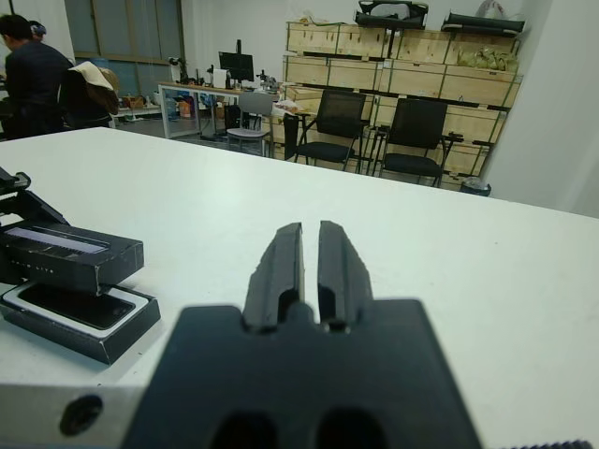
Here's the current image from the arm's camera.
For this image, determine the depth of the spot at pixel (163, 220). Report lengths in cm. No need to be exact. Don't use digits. thirty-eight centimetres
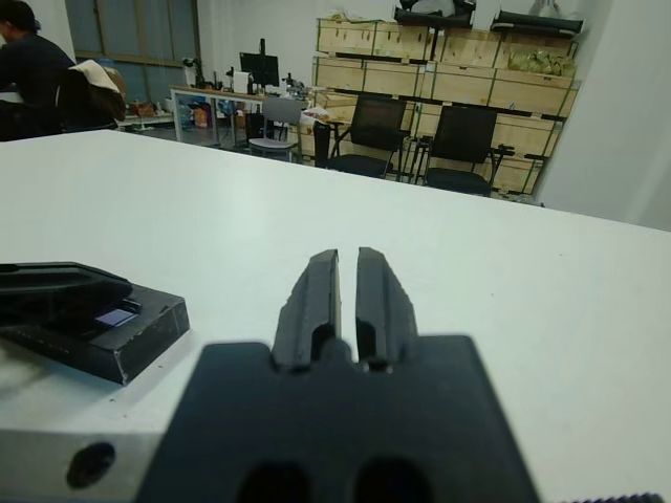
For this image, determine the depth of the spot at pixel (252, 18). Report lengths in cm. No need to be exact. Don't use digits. three hundred seventy-one centimetres
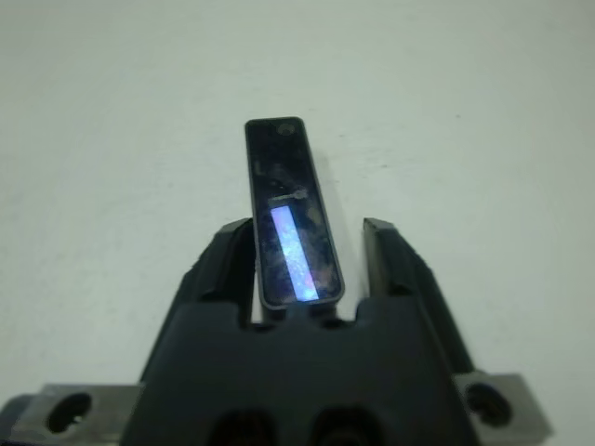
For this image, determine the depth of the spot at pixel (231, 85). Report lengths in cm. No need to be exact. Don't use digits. sixteen centimetres
